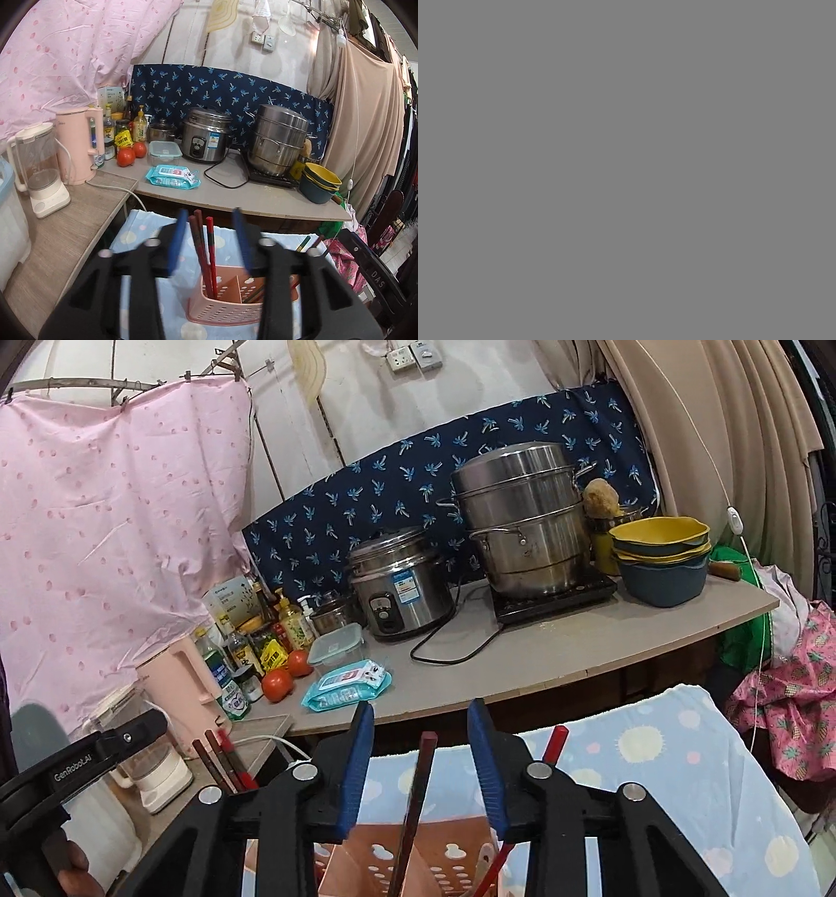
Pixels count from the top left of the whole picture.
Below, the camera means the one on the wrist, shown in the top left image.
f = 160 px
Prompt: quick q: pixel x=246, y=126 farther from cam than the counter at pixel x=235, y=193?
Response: yes

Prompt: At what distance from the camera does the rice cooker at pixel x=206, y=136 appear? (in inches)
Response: around 29.3 in

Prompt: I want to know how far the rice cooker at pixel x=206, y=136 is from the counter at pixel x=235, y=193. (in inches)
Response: around 11.8 in

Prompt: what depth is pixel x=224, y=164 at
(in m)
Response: around 0.868 m

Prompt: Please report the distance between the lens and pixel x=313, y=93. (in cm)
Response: around 92.8 cm

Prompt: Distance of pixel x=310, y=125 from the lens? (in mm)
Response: around 925 mm

